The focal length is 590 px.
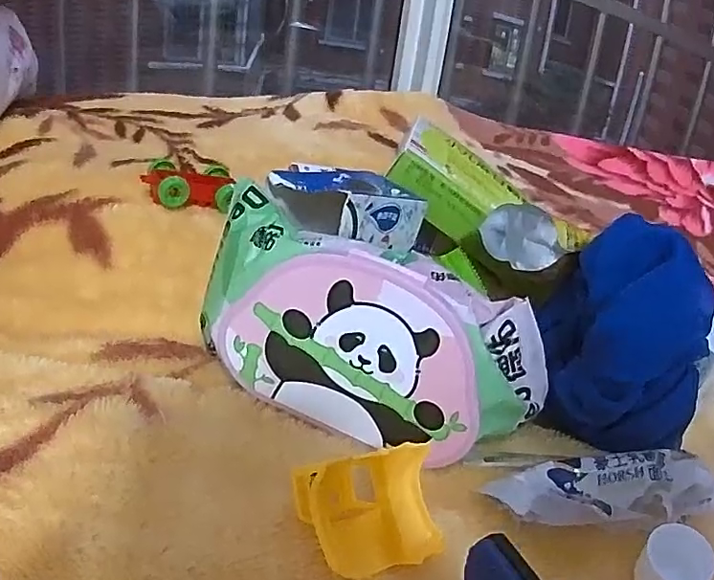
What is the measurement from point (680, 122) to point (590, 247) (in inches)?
31.56

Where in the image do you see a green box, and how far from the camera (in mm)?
(470, 175), 383 mm

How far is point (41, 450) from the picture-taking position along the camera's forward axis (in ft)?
0.618

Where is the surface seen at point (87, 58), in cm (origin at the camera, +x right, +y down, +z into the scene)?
(-36.4, -34.8, 73.9)

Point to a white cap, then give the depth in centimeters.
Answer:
(676, 568), 17.8 centimeters

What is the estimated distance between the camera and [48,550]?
0.493ft

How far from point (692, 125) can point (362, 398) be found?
928 mm

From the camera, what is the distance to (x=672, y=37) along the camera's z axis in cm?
78.7

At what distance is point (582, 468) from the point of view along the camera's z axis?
0.223 m

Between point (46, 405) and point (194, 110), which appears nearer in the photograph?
point (46, 405)

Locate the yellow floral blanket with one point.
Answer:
(135, 529)

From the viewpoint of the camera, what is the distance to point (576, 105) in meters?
0.847

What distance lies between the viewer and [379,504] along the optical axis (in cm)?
18.4

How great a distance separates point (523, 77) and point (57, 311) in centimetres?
75.2

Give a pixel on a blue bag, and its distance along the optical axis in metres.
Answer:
(628, 338), 0.220 metres

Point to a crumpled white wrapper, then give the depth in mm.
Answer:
(604,491), 217 mm

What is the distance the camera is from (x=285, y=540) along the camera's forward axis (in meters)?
0.177

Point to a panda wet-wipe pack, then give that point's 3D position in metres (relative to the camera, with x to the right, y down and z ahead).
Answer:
(355,347), at (0.000, 0.022, 0.223)

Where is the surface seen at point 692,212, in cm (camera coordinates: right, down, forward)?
(43.5, -11.3, 66.7)

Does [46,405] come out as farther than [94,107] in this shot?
No

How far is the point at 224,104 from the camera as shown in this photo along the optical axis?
0.626 metres

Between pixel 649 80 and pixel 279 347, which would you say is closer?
pixel 279 347

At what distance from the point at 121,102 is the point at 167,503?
0.507 m
